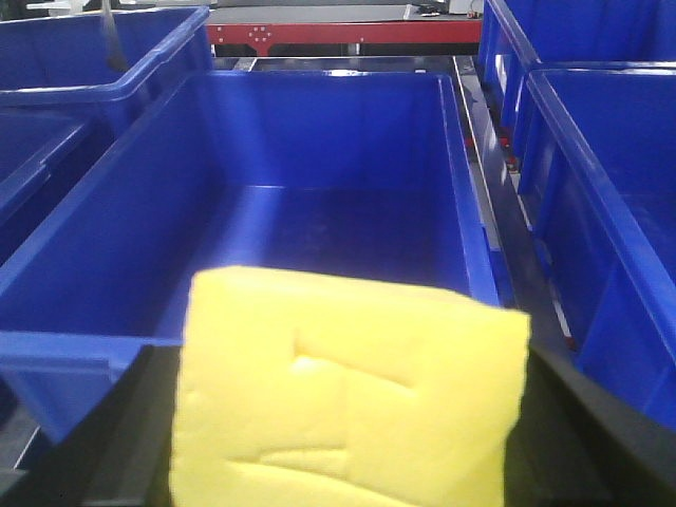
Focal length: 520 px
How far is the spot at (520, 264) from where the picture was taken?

591 millimeters

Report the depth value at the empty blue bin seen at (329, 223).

686 millimeters

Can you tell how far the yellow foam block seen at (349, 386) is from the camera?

79 millimeters

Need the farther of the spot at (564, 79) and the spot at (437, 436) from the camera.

The spot at (564, 79)

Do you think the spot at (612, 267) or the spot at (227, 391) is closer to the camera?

The spot at (227, 391)

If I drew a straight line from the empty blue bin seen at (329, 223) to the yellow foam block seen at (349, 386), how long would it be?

608 millimeters

